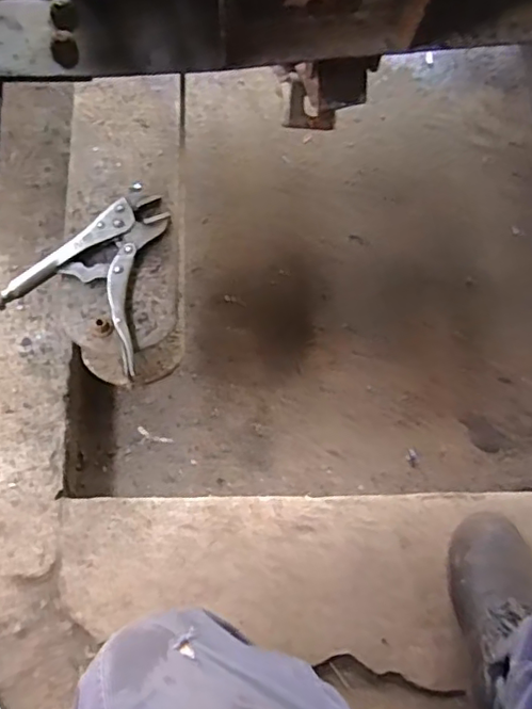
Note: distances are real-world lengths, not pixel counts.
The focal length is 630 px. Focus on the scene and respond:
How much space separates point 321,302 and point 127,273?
49.7 centimetres

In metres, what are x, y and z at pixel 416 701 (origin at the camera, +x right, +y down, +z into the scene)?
(0.197, 0.456, 0.825)

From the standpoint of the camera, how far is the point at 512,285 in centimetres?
114.1

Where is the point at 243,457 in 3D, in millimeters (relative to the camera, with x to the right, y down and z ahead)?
(-37, 169, 1017)

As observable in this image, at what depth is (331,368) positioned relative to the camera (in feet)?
3.504

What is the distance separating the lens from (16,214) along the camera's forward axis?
3.262 feet

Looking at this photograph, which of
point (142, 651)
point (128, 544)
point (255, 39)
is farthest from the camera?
point (128, 544)

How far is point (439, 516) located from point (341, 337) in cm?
34.5

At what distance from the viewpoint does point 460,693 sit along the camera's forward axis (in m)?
0.827

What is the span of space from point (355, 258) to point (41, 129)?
1.927 ft

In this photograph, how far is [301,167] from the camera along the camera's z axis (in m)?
1.177

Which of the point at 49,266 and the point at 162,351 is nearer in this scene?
the point at 49,266

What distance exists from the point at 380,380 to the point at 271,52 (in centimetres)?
78.4

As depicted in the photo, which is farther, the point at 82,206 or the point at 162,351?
the point at 162,351

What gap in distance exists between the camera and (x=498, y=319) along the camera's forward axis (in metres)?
1.118

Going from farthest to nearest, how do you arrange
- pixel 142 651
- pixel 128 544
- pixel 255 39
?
pixel 128 544 → pixel 142 651 → pixel 255 39

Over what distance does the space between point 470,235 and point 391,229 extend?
14.6 centimetres

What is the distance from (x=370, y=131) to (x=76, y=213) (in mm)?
723

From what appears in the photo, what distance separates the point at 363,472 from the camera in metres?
1.015

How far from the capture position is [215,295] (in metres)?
1.094

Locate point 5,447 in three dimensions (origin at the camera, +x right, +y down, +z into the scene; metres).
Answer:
(-0.369, 0.132, 0.869)

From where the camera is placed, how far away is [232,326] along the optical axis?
1.083m
